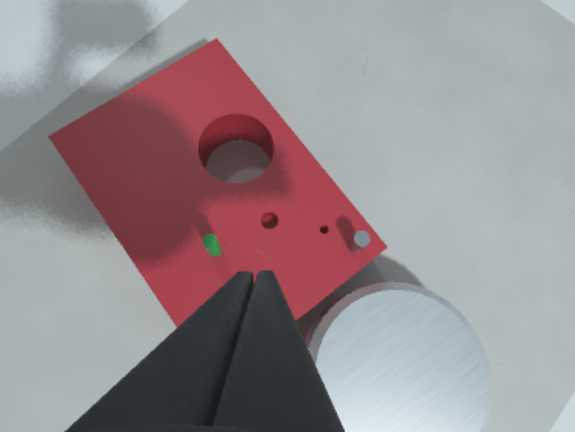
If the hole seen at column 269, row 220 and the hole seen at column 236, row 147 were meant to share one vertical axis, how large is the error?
41 millimeters.
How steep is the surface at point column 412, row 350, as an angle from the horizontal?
0 degrees.
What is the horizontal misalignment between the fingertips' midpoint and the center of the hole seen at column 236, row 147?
77 millimeters.
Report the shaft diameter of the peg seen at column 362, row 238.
7 millimeters.
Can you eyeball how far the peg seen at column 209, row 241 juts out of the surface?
22 millimeters.
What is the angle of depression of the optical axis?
75 degrees.
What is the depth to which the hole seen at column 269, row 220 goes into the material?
8 millimeters.
